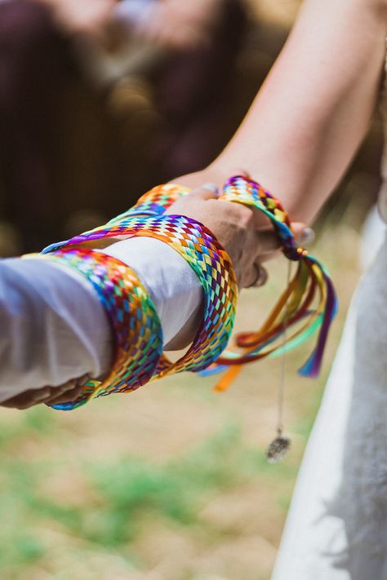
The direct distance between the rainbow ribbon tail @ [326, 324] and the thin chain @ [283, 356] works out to 5.4 centimetres.
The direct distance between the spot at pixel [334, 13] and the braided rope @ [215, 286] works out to 25.9 centimetres.
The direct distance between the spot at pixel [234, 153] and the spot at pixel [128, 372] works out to 24.8 centimetres.
